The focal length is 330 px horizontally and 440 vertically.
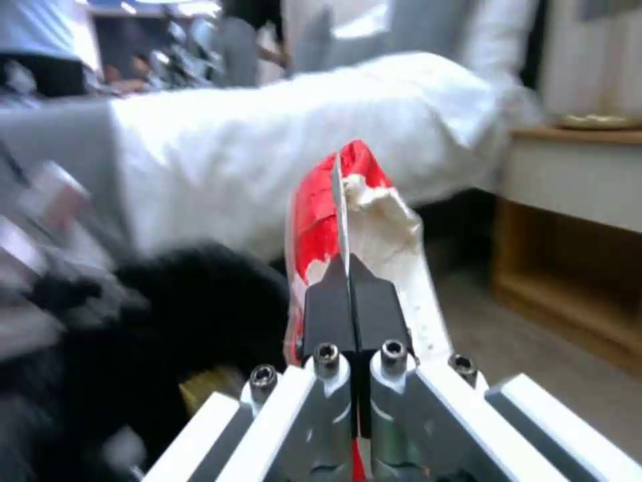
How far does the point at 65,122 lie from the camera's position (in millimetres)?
540

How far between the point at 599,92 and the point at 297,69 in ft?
4.417

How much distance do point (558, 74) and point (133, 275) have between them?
1.372 m

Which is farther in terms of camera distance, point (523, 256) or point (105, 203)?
point (523, 256)

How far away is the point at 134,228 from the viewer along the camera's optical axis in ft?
1.891

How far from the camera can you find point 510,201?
3.337ft

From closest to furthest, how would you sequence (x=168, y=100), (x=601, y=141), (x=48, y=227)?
(x=48, y=227) → (x=168, y=100) → (x=601, y=141)

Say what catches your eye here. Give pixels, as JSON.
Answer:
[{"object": "packet", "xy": [318, 214]}]

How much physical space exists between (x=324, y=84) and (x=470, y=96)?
37.0cm

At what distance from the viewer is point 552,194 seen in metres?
0.896

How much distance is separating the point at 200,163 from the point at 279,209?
0.170m

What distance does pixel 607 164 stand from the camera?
2.551 feet

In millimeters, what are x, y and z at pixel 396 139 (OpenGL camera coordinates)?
(192, 186, -830)

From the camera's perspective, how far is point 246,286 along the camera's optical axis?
0.393 metres

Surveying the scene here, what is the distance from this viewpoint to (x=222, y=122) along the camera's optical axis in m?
0.643

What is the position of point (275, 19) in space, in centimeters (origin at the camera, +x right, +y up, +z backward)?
(-33.3, 120.3, -240.9)

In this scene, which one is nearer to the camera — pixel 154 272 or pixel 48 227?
pixel 48 227

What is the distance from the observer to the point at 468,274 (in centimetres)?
128.9
